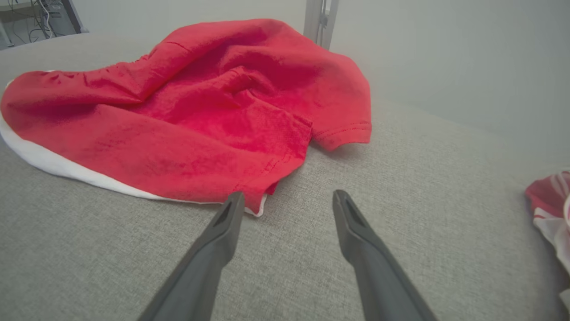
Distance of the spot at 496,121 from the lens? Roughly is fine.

Around 49 centimetres.

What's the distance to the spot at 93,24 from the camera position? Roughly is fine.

Depth: 83 centimetres.

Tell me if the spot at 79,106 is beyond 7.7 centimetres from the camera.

yes

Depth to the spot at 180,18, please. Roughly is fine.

Roughly 67 centimetres from the viewpoint.

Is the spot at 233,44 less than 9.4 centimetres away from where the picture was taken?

no

